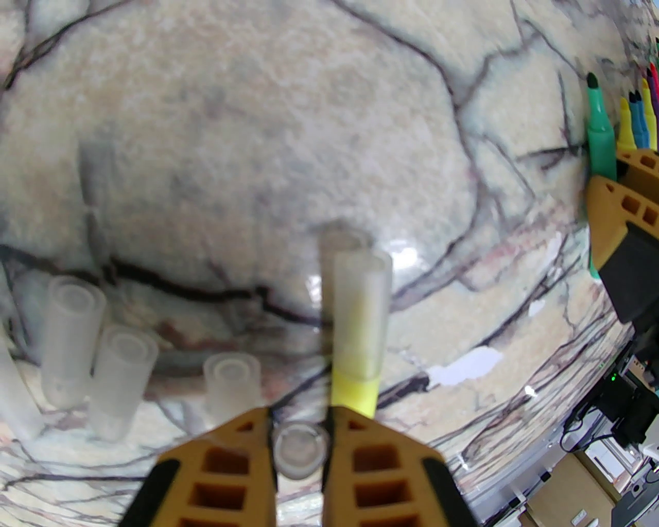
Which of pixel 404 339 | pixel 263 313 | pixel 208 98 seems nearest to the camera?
pixel 208 98

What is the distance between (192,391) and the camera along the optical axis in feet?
0.311

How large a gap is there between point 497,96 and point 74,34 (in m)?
0.115

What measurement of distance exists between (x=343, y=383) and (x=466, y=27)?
11.3cm

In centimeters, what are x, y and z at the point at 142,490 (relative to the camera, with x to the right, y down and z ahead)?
(-3.0, 4.5, 4.7)

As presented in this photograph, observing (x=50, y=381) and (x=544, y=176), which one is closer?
(x=50, y=381)

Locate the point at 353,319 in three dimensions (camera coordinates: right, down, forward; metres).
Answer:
(0.014, 0.018, 0.090)

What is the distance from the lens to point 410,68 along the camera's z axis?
74mm

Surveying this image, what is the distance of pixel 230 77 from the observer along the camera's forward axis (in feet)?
0.212

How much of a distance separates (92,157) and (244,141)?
34 mm

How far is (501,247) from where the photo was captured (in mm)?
108

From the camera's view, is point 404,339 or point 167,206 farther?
point 404,339

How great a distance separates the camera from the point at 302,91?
0.070 m

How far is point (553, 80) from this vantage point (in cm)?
8.7

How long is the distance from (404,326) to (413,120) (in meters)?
0.065

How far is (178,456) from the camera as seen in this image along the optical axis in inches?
2.41

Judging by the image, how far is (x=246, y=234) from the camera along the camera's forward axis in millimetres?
80
